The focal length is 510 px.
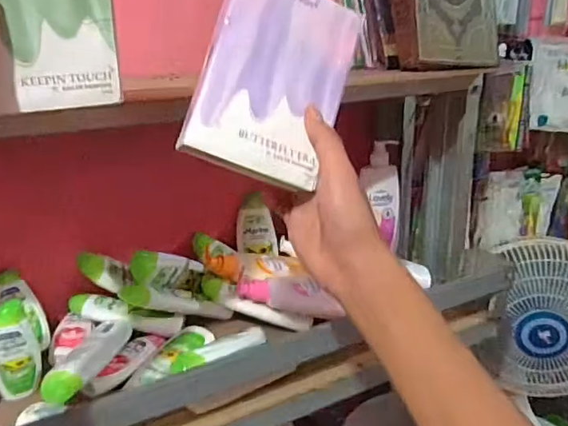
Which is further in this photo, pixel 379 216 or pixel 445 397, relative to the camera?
pixel 379 216

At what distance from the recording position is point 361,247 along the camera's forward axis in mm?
354

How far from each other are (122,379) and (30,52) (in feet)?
1.418

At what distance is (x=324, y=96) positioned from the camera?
40.1cm

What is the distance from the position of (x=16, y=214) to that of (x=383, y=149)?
23.74 inches

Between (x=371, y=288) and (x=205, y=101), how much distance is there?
0.178 m

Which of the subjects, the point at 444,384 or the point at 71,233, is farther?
the point at 71,233

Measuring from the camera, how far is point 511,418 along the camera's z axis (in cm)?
33.1

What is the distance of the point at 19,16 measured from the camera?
0.318 m

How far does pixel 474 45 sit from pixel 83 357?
2.164ft

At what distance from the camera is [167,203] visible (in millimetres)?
864

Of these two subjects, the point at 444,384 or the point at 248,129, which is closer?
the point at 444,384

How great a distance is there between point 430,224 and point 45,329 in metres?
0.653

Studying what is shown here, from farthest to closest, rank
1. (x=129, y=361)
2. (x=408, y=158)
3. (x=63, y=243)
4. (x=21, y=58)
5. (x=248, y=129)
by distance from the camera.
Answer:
(x=408, y=158), (x=63, y=243), (x=129, y=361), (x=248, y=129), (x=21, y=58)

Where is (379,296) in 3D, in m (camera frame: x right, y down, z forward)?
(0.062, 0.055, 0.349)

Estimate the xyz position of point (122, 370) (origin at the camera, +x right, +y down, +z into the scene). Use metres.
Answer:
(-0.204, 0.197, 0.634)

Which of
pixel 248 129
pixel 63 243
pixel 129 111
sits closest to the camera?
pixel 248 129

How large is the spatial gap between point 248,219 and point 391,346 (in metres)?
0.518

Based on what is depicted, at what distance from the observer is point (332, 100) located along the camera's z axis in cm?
40.3

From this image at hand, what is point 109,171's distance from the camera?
33.01 inches

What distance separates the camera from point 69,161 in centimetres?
81.1

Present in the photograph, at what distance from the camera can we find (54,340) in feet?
2.229

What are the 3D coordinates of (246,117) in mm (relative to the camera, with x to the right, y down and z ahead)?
(-29, -72, 379)
